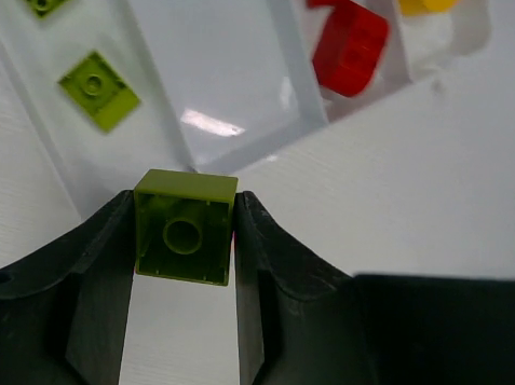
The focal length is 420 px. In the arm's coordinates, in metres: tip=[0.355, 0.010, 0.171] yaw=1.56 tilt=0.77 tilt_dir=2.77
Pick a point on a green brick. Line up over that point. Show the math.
Green brick: pixel (184, 207)
Going straight down, the gripper lands at: (182, 200)
Gap right in the picture: about -0.004 m
Gap up in the picture: about 0.002 m
Picture right, in the arm's axes = (cos(yaw), sin(yaw)) = (cos(1.56), sin(1.56)) = (0.011, 1.000)
Picture up, in the arm's axes = (-sin(yaw), cos(yaw)) = (-1.000, 0.011)
Move = gap right * picture right + gap up * picture up = -0.004 * (0.011, 1.000) + 0.002 * (-1.000, 0.011) = (-0.002, -0.004) m
Goal = tip + move = (0.355, 0.010) + (-0.002, -0.004) = (0.353, 0.006) m
Length of the move = sqrt((-0.002)^2 + (-0.004)^2) = 0.004 m
Lined up already (within 0.02 m)? 0.004 < 0.02, so yes
